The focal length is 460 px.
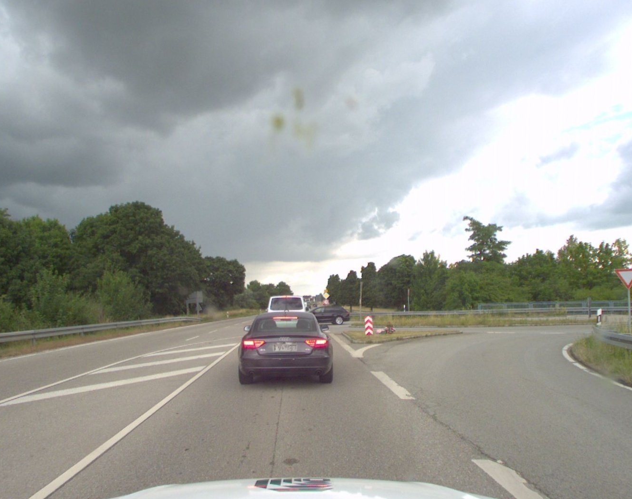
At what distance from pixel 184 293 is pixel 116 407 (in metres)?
40.3

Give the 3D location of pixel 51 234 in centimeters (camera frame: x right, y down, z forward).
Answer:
(-2704, -142, 4590)

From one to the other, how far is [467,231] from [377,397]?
46.1 m

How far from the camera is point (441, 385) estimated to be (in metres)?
8.37

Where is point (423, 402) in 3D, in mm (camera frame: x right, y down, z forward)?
(1646, 2340, 7060)

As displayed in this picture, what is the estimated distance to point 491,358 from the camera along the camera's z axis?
41.5ft

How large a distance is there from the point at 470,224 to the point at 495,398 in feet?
147

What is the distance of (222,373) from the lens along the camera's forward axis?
10.0 metres

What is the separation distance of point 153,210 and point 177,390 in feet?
134

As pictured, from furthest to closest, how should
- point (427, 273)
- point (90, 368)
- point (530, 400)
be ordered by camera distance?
1. point (427, 273)
2. point (90, 368)
3. point (530, 400)

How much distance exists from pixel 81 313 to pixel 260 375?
20770mm

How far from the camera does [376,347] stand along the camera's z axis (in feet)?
52.5

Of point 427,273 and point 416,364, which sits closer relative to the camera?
point 416,364

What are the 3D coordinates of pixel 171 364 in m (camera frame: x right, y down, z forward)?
(-3.81, 2.99, 11.70)

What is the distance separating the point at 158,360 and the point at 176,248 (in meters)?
32.9

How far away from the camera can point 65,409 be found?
21.4 feet

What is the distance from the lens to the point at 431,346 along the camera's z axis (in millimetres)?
16285

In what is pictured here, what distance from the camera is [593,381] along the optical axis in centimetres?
898

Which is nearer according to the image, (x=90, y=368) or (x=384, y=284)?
(x=90, y=368)

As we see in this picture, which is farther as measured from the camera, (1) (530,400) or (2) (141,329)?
(2) (141,329)

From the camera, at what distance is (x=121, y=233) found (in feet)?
141

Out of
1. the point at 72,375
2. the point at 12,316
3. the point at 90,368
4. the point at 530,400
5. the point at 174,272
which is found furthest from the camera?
the point at 174,272

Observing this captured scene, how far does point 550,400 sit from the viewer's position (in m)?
7.05
